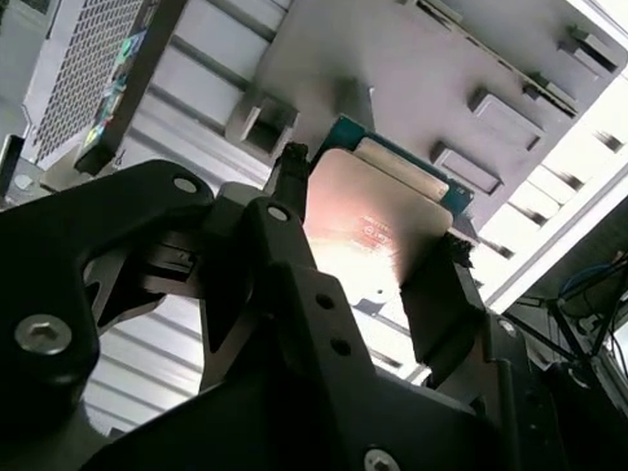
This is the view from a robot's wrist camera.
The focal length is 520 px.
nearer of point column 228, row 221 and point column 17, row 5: point column 228, row 221
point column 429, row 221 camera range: 14.3 centimetres
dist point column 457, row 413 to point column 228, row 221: 5.9 centimetres
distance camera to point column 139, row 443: 6.0 centimetres
